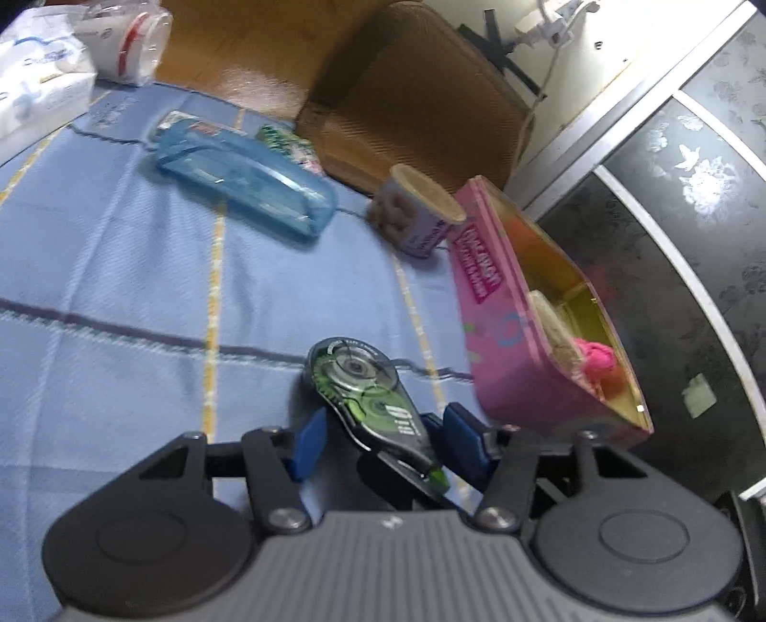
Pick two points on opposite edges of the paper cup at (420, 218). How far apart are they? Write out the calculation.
Physical size ~ 7.6 cm
Endpoints: (381, 187), (444, 237)
Apparent size = sqrt((444 - 381)**2 + (237 - 187)**2) = 80 px
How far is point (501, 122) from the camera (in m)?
0.485
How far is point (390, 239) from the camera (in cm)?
32.1
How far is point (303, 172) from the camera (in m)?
0.244
